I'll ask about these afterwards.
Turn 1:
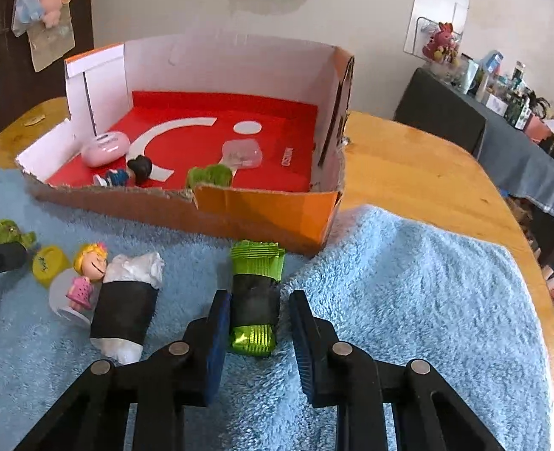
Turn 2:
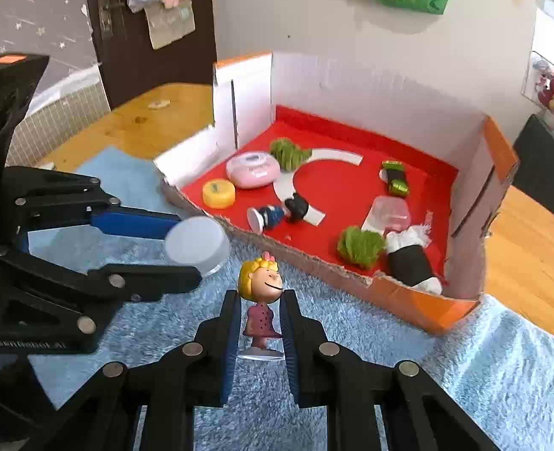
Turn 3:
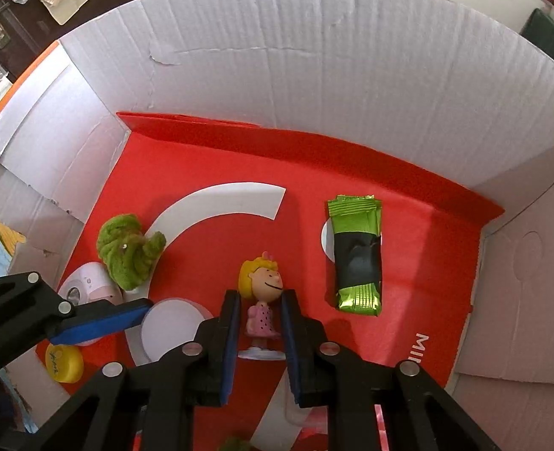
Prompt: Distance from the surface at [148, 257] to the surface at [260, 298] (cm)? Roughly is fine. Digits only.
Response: 7

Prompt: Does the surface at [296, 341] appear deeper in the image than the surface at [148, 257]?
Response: nope

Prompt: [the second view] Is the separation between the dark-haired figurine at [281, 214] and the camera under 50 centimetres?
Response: yep

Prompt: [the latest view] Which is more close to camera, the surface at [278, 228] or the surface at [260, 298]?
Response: surface at [260, 298]

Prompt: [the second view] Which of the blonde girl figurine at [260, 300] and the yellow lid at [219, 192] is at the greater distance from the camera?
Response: yellow lid

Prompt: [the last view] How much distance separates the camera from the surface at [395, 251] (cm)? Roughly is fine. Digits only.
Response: 13

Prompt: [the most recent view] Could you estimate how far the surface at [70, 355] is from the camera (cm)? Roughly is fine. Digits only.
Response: 12

